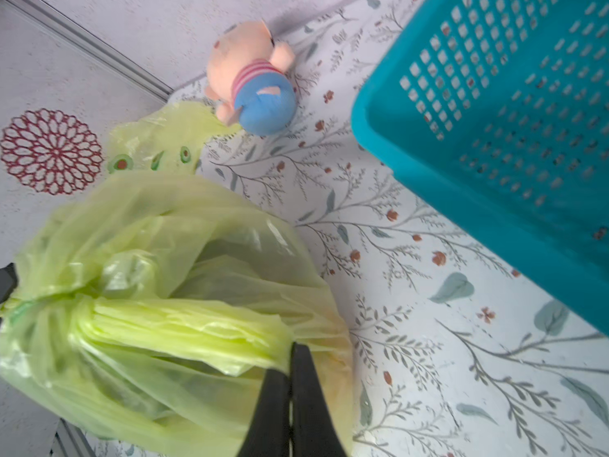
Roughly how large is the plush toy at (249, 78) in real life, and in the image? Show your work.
Real span ≈ 14.9 cm
Endpoints: (248, 21), (251, 132)
Span in pixels = √((251 - 248)² + (132 - 21)²) = 111 px
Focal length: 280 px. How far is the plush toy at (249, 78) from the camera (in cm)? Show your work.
Distance = focal length × real span / span in pixels = 280 × 14.9 / 111 = 37.6 cm
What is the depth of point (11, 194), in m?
0.542
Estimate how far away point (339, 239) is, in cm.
30.1
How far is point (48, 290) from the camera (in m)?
0.114
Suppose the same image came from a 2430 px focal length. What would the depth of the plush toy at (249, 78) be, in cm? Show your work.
Distance = focal length × real span / span in pixels = 2430 × 14.9 / 111 = 326.2 cm
